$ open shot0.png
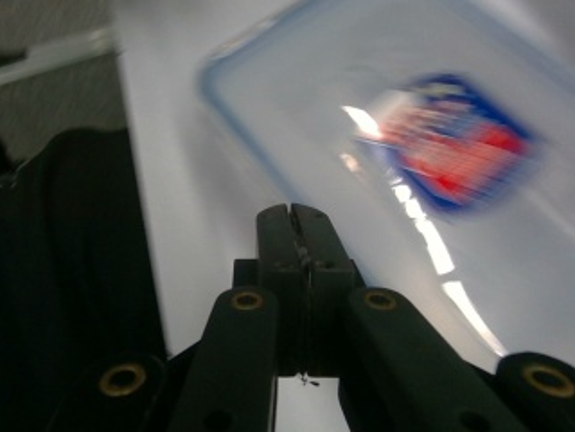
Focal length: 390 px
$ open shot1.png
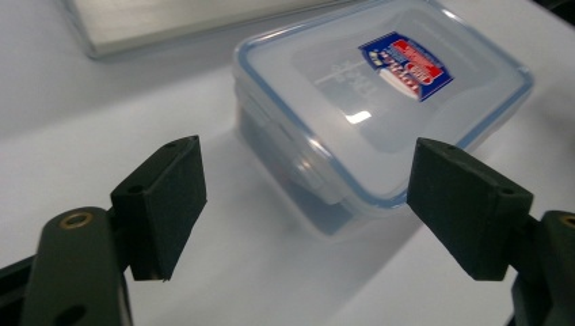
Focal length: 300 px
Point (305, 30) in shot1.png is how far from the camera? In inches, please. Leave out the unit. 7.0
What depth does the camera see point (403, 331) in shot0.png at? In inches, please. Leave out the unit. 2.6
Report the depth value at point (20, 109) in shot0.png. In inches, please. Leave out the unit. 39.9
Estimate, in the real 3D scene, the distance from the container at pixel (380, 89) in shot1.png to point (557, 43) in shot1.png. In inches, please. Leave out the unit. 17.7
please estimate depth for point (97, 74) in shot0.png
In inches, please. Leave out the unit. 41.1
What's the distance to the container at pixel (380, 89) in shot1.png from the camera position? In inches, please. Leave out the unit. 6.5
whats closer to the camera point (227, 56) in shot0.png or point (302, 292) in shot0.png point (302, 292) in shot0.png
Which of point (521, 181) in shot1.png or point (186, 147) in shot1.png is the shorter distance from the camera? point (186, 147) in shot1.png
